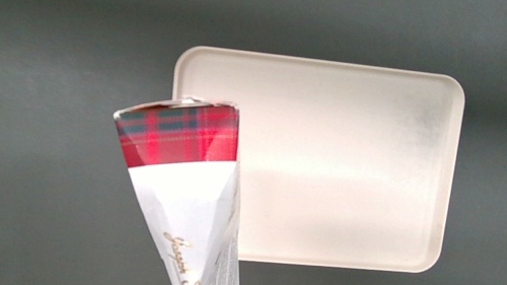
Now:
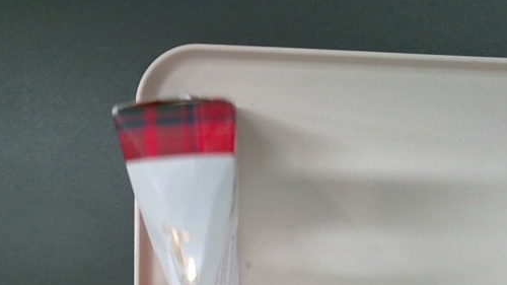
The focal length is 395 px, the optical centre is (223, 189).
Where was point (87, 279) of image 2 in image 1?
hidden
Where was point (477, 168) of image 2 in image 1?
[332, 114]
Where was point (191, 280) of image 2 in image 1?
moved
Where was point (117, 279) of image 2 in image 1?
hidden
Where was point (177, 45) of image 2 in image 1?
[195, 46]
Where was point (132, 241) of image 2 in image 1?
hidden
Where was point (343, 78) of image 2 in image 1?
[270, 67]
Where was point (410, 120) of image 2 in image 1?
[301, 89]
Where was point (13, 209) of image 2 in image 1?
[110, 119]
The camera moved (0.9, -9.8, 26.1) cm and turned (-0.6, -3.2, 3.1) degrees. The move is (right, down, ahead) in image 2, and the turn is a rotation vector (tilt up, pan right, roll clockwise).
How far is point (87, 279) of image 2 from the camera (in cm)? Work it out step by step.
Same point in image 1: hidden, so can't triangulate
Depth by eye: about 24.5 cm
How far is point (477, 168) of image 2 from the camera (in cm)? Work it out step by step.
Same point in image 1: (332, 114)
Lens distortion: small
With the camera's turn undone = (332, 114) rotated by (0.6, 3.2, -3.1) degrees = (352, 102)
Shift in x = 352 - 477 = -125 px
Pixels from centre = 352 - 223 = 129 px
Depth = (focal length * move right - pixels from centre * move ahead) / shift = (395 * 0.9 - 129 * 26.1) / (-125) = (355.5 - 3366.9) / (-125) = -3011.4 / (-125) = 24.1 cm
